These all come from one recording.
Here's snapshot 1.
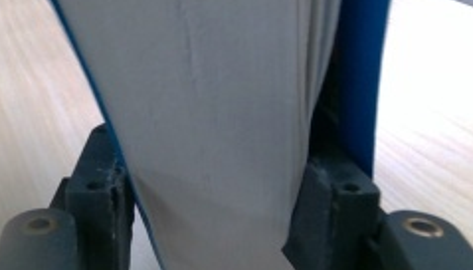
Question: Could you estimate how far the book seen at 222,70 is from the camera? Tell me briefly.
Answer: Around 0.075 m.

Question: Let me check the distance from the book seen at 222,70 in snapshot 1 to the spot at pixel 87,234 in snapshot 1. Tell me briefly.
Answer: Roughly 0.037 m.

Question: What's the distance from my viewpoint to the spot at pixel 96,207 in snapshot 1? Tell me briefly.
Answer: Roughly 0.071 m from the viewpoint.

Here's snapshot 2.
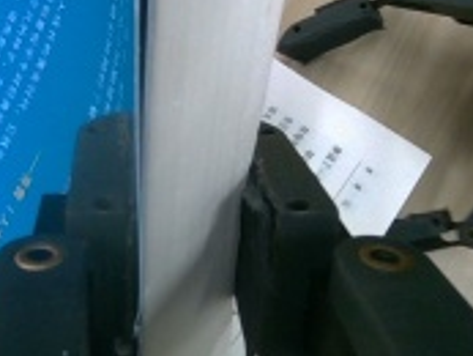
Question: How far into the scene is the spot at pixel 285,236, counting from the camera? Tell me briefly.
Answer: Maybe 0.080 m.

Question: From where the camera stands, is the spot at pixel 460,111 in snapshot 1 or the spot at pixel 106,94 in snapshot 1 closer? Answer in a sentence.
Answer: I'd say the spot at pixel 106,94 in snapshot 1.

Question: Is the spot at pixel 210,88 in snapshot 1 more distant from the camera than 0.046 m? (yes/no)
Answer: Yes.

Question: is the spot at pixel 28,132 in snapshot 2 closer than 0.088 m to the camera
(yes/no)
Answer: No.

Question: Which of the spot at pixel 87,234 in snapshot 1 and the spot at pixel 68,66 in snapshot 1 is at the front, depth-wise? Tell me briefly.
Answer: Should be the spot at pixel 87,234 in snapshot 1.

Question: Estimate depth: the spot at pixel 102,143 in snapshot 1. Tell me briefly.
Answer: Depth: 0.092 m.

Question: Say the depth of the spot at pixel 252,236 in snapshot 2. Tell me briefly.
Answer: Depth: 0.088 m.

